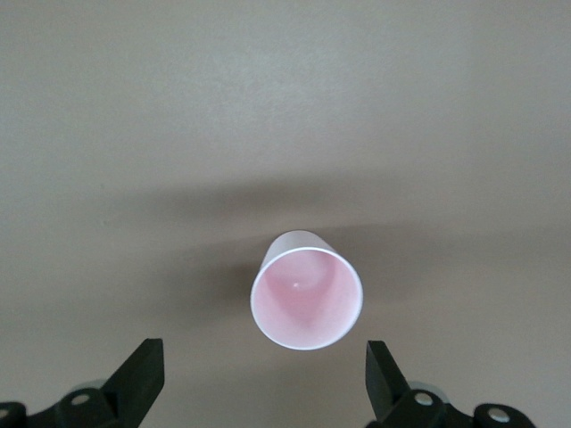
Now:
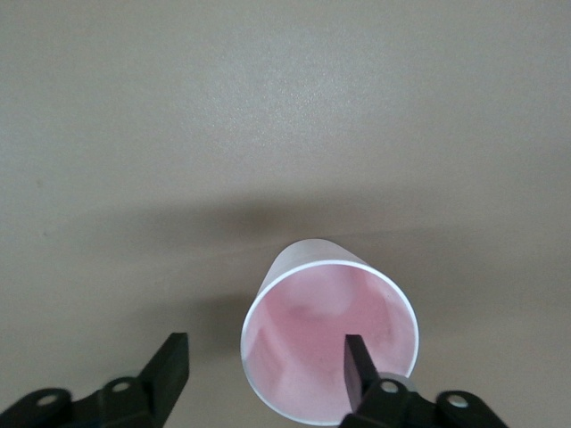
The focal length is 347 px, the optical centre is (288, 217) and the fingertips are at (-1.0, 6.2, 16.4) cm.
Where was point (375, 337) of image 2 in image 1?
[337, 301]
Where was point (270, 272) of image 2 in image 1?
[269, 253]
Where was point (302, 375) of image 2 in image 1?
[289, 322]
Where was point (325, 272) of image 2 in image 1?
[307, 254]
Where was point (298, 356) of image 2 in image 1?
[287, 311]
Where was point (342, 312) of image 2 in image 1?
[318, 283]
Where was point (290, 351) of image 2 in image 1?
[280, 306]
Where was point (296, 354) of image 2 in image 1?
[284, 308]
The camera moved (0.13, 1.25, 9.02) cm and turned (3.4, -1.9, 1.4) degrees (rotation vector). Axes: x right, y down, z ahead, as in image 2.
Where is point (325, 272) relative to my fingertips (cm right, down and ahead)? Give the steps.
Same point in image 1: (307, 254)
Lens distortion: small
Without the rotation = (307, 254) rotated by (-3.4, 1.9, -1.4) degrees = (320, 274)
Disparity in x = 320 - 325 = -5 px, too small to triangulate
Depth: about 22.1 cm
Right of the camera = (x - centre x) * depth / focal length = (325 - 288) * 22.1 / 347 = 2.4 cm
Down from the camera = (y - centre y) * depth / focal length = (272 - 217) * 22.1 / 347 = 3.5 cm
Offset = (right, down, depth) - fingertips = (2.4, 3.5, 22.1) - (-1.0, 6.2, 16.4) = (3.4, -2.7, 5.7) cm
Between the fingers? no
